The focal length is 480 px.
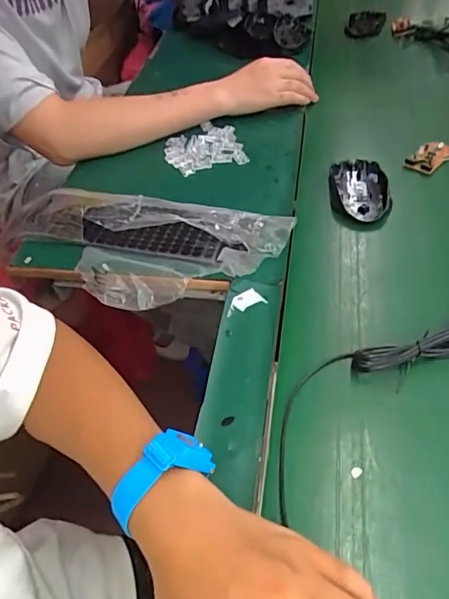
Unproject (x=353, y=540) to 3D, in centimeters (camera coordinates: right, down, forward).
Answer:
(8.5, 15.8, 31.7)

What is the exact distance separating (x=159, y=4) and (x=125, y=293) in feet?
4.50

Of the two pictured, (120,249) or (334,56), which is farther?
(334,56)

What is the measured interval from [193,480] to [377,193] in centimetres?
39.3

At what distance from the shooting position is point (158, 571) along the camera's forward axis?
270 mm

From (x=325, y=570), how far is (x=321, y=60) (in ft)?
2.68

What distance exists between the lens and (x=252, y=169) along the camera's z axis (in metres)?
0.61

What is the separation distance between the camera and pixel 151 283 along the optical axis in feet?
1.63

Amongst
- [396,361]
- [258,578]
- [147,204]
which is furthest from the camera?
[147,204]

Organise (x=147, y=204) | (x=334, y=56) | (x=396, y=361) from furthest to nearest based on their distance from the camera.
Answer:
(x=334, y=56) → (x=147, y=204) → (x=396, y=361)

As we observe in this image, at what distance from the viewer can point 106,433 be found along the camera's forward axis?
36.2 cm

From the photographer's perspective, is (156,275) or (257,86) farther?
(257,86)

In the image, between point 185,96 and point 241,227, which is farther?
point 185,96

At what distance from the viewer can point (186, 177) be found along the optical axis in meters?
0.61

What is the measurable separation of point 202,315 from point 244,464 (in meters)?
0.24

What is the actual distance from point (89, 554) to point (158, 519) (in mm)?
250

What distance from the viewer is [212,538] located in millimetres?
272

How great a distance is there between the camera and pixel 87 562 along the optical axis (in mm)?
470

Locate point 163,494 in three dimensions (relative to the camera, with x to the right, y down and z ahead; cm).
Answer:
(-3.6, 11.7, 29.1)

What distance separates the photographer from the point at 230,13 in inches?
35.77

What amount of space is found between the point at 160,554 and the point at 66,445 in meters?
0.14

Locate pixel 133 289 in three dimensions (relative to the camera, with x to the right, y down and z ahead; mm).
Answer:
(-93, -10, 491)

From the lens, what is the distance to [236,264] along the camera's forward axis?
0.48 metres
